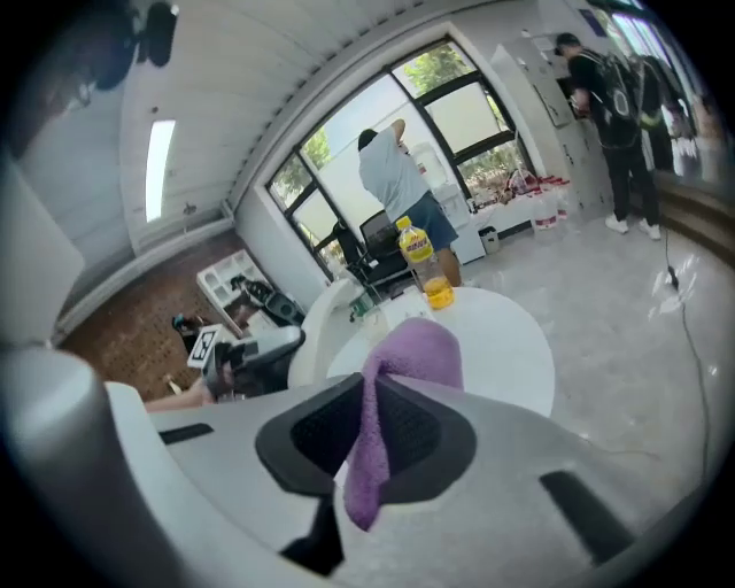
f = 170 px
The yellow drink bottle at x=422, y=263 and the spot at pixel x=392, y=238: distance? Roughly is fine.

It comes to 1.7 metres.

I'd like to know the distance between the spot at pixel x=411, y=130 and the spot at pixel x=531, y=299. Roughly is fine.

About 2.3 metres apart.

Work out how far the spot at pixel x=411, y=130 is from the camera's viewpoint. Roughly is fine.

That's 1.7 metres.

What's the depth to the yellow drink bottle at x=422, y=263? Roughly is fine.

I'd estimate 0.4 metres.

